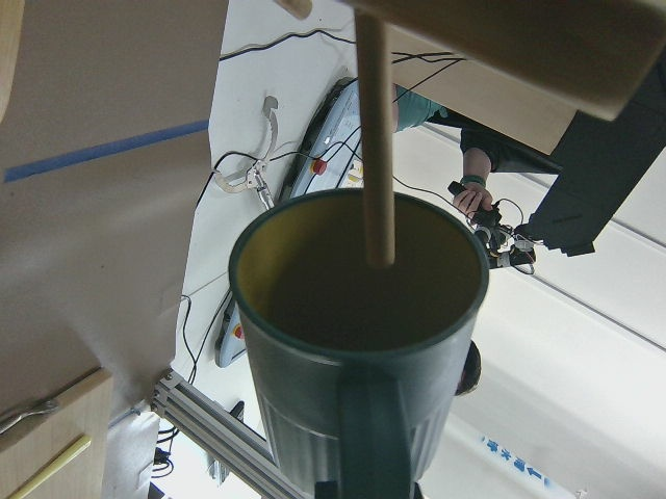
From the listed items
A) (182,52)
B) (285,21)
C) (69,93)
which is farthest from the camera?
(285,21)

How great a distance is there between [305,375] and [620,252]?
96.08 inches

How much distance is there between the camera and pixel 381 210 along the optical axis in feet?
0.473

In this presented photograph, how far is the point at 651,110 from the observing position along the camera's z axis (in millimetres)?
786

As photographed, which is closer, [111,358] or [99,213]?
[99,213]

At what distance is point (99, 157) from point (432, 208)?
1.008 feet

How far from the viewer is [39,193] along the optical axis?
1.119ft

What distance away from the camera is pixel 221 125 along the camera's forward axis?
66.0 centimetres

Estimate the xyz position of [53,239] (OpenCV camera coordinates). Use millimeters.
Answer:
(-217, -10, 375)

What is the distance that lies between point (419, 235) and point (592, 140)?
0.833m

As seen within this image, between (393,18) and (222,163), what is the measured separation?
63.1 centimetres

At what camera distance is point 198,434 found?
0.644 meters

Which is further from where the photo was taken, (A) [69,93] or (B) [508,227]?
(B) [508,227]

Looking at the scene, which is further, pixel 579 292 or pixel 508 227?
pixel 579 292

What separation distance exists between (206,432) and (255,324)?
0.577m

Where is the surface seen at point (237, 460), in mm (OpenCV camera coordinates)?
(-123, 268, 624)

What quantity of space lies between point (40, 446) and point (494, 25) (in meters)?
0.547

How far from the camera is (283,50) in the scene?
696 millimetres

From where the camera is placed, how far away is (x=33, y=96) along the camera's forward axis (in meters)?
0.301

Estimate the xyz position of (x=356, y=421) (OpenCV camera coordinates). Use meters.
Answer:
(0.005, 0.036, 0.104)

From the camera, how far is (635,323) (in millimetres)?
2271

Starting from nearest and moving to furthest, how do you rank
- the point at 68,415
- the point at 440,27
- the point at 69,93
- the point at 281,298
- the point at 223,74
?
the point at 440,27, the point at 281,298, the point at 69,93, the point at 68,415, the point at 223,74

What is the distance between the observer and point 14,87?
28.7 cm
